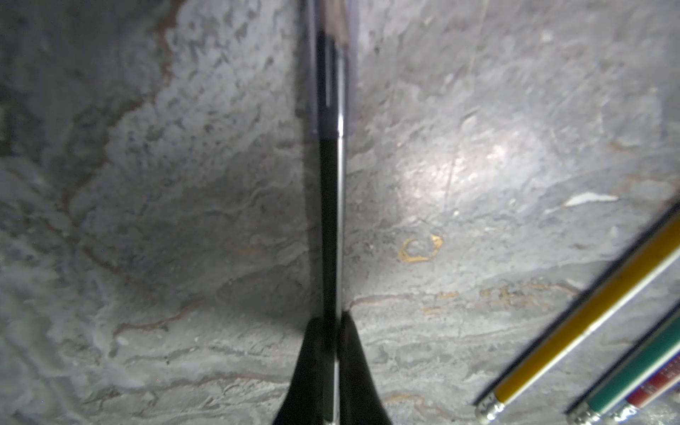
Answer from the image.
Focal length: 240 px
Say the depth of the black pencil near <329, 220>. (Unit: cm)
6.9

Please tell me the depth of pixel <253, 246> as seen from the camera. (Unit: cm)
7.7

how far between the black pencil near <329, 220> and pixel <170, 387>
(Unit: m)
0.122

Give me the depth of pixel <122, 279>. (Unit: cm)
8.3

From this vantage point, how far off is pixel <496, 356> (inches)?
4.1

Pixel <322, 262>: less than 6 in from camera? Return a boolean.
True

